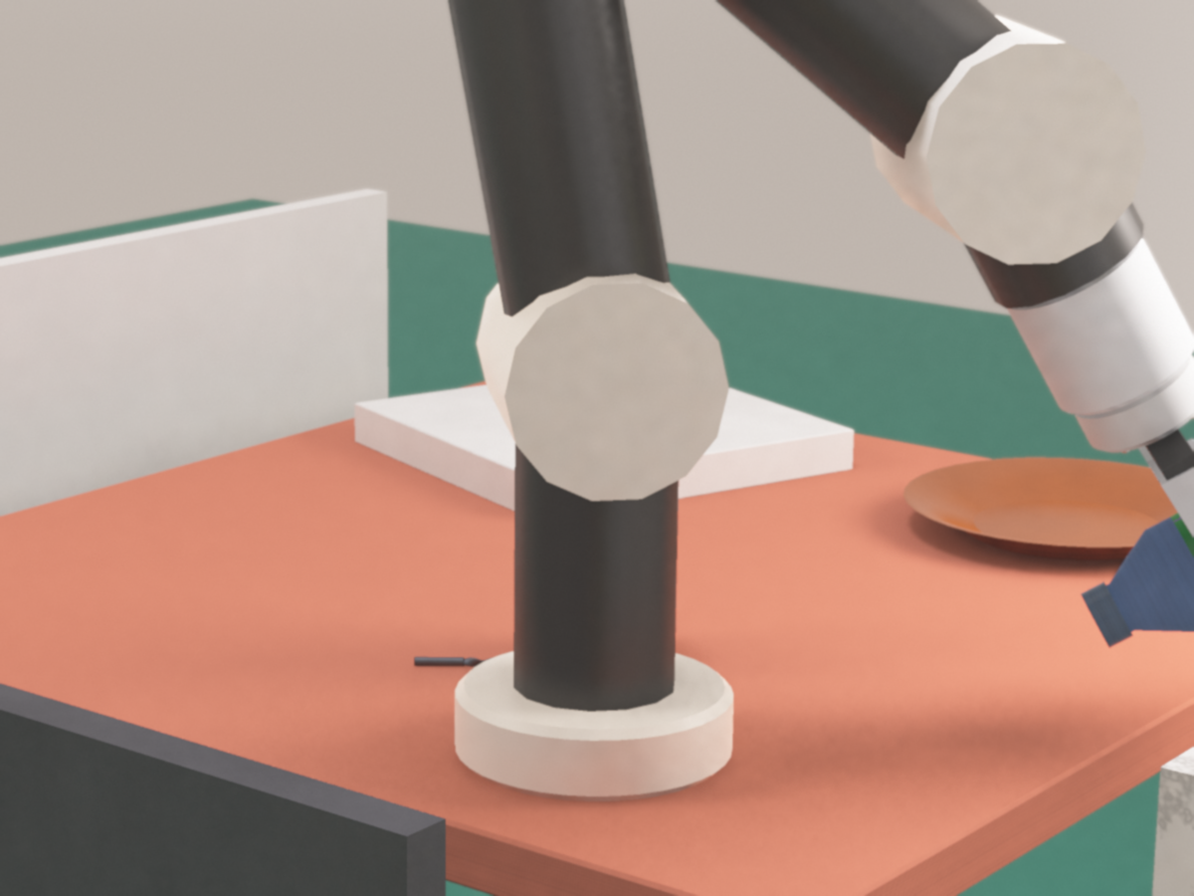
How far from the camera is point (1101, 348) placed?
4.481 ft

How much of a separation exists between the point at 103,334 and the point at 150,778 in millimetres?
1023

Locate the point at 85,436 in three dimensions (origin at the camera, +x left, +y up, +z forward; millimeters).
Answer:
(353, 8, 2041)

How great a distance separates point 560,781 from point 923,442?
13.727 feet

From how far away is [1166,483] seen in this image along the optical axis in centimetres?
135.8

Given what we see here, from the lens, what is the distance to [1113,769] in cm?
143.7

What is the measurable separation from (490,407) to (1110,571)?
1.503ft

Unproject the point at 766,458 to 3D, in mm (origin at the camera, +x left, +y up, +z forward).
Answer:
(-108, -7, 1888)

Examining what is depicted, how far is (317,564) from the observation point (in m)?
1.708

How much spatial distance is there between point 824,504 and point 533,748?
1.762 feet

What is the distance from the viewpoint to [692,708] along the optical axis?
4.508 ft

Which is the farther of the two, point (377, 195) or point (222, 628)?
point (377, 195)

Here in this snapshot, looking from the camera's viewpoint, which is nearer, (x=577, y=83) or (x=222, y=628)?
(x=577, y=83)

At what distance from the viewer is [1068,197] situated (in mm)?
1323

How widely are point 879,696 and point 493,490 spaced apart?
1.349 feet

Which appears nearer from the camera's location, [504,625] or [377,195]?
[504,625]

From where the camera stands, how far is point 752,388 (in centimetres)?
588.3

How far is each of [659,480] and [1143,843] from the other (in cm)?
240.2

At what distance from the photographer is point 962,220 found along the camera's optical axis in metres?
1.318

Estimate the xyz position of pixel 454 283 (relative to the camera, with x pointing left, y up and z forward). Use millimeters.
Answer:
(331, 382, 6869)

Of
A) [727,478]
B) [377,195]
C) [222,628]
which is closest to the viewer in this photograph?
[222,628]

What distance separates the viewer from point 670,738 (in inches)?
53.25

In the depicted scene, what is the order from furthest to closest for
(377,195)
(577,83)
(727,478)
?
1. (377,195)
2. (727,478)
3. (577,83)
